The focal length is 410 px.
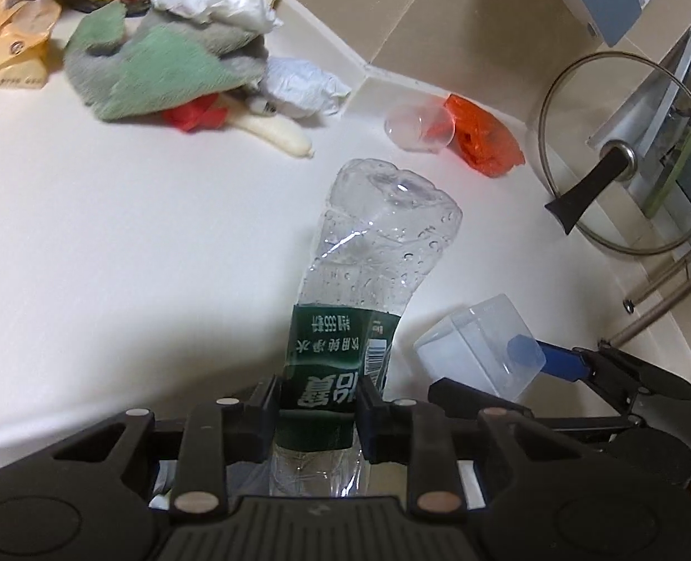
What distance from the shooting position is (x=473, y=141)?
45.5cm

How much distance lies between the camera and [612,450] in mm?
125

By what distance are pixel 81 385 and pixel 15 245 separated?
0.079 meters

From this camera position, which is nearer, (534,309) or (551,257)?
(534,309)

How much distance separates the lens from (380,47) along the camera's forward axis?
34.6 cm

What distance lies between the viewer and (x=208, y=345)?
7.07 inches

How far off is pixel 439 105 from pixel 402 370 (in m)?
0.337

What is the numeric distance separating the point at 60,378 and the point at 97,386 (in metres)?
0.016

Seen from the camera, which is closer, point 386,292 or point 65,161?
point 386,292

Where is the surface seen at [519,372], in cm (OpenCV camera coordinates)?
(9.9, 5.2, 21.6)

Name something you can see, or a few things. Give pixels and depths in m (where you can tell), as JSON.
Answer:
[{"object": "green cloth", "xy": [151, 66], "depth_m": 0.200}, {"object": "yellow wrapper", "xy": [13, 38], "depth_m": 0.172}, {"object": "crushed water bottle", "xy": [368, 276]}]

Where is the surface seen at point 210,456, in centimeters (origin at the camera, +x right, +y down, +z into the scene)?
(-2.6, 3.5, 7.3)

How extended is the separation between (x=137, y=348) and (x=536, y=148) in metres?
0.711

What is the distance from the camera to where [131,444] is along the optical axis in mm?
73

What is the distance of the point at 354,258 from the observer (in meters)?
0.146

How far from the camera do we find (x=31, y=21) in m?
0.175

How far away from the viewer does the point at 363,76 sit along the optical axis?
0.355m

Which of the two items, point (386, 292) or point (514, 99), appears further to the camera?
point (514, 99)
